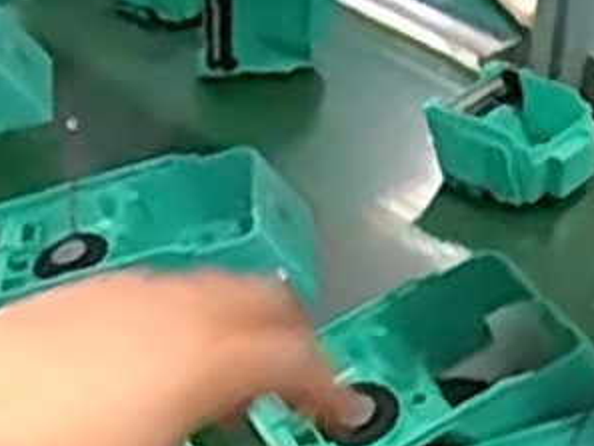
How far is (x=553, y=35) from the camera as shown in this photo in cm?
84.0

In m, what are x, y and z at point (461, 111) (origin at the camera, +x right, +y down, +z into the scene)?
(0.088, -0.060, 0.816)

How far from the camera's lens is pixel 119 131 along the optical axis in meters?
0.943

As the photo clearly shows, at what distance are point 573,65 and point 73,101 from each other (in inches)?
12.22

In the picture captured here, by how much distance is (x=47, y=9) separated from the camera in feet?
3.129

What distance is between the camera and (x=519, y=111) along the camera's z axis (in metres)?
0.840

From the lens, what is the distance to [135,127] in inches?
36.75

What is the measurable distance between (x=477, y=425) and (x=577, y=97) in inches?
11.42

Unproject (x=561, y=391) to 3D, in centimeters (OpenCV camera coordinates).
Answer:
(10.6, 6.7, 60.1)

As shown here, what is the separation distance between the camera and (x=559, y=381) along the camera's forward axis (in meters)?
0.602

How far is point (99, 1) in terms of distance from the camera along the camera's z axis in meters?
0.952

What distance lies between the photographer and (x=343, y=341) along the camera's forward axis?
645 mm

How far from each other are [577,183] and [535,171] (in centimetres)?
2.8

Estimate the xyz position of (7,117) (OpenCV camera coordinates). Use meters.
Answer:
(-0.150, -0.054, 0.810)

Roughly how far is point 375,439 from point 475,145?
23.1 cm

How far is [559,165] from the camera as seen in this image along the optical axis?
78.3cm
